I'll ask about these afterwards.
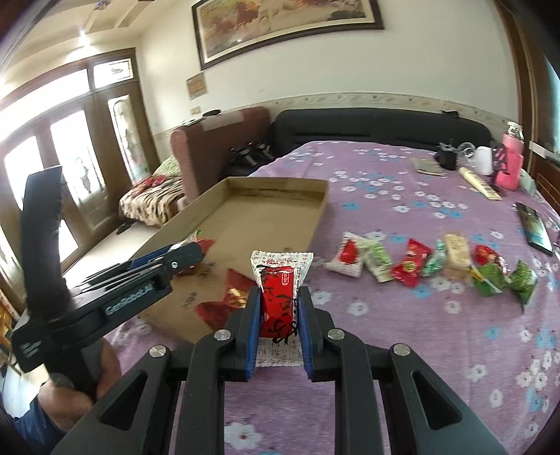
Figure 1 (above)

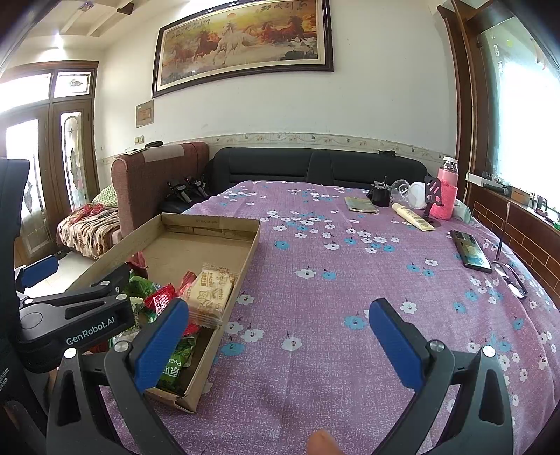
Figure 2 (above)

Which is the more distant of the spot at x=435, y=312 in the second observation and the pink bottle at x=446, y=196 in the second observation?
The pink bottle at x=446, y=196 in the second observation.

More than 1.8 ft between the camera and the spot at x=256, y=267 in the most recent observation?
No.

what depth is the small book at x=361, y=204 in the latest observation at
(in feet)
1.9 ft.

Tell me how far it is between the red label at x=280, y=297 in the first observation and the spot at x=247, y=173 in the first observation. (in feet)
4.3 ft.

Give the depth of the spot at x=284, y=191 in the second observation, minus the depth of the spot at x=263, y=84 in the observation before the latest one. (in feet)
-3.2 ft.

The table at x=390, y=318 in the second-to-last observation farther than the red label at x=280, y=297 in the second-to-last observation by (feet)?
0.2 ft.

